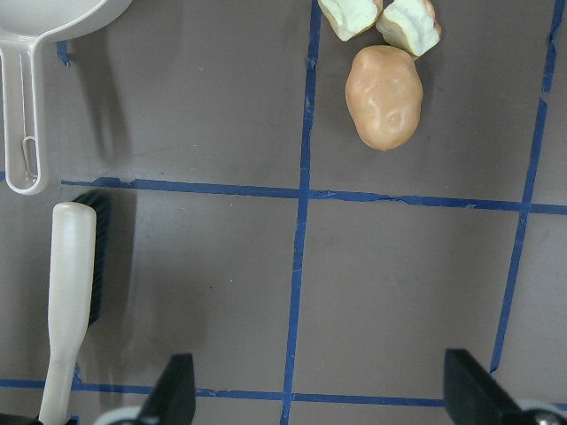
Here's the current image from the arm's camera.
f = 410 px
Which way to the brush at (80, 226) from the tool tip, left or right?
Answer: left
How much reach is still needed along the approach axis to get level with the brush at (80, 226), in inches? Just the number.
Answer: 9.3
